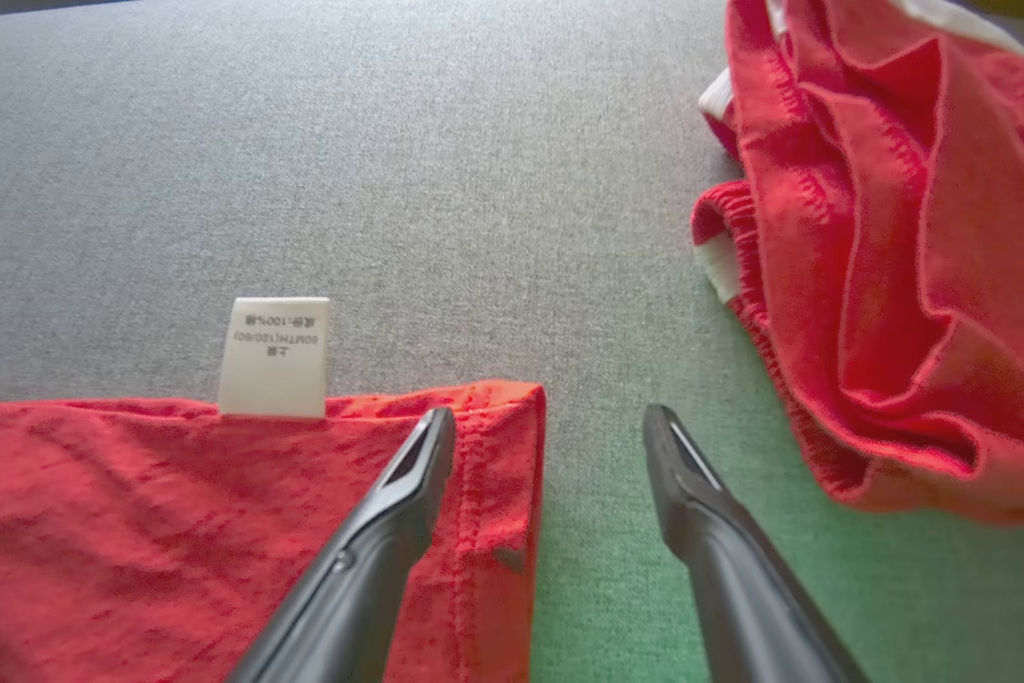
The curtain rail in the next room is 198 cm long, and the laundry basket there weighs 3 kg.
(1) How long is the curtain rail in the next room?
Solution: 198 cm
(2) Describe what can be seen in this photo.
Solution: Two red fabric items lie on a grey woven surface that looks greenish toward the lower right. The one at the lower left lies flat with a tag sticking out of its edge, while the one at the right is bunched up and has some white edging. Two dark gripper fingers reach in from the bottom.
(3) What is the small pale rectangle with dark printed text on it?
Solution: A fabric tag
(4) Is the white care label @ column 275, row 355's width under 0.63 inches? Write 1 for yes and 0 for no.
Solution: 0
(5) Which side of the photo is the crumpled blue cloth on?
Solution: The crumpled cloth is red, and it's on the right.
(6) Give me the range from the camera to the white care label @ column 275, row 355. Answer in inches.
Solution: 5.2
